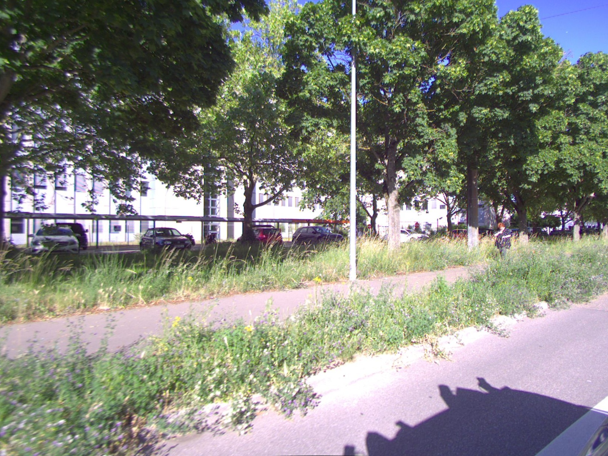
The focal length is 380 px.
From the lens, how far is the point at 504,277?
24.5ft

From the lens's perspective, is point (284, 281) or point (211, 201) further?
point (211, 201)

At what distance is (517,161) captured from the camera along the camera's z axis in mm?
14203

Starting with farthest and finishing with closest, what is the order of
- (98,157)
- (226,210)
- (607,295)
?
(226,210)
(98,157)
(607,295)

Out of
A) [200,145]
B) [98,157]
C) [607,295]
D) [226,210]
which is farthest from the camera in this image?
[226,210]

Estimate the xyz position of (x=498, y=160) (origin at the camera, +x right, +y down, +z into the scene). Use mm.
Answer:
(9312, -3112, 17582)

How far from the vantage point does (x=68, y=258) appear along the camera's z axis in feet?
51.9

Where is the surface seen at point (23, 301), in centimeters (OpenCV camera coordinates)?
(-426, 107, 597)

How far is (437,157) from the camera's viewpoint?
1132cm

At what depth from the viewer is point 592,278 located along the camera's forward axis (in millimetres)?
8047

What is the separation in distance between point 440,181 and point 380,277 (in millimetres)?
3454

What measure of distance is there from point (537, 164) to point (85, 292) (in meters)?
17.3

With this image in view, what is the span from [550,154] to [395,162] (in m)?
8.54

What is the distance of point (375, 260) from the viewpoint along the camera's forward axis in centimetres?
1058

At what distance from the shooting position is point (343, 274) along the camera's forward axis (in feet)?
31.8

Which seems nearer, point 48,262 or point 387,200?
point 387,200

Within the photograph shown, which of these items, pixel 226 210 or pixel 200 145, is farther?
pixel 226 210

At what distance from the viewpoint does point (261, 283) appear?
27.1 ft

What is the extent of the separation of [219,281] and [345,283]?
2880 mm

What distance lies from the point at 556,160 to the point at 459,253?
11.5 metres

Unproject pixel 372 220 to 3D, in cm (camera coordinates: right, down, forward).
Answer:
(553, -57, 3011)

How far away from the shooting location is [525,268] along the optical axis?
808cm

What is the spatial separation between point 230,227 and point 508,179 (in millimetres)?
41439
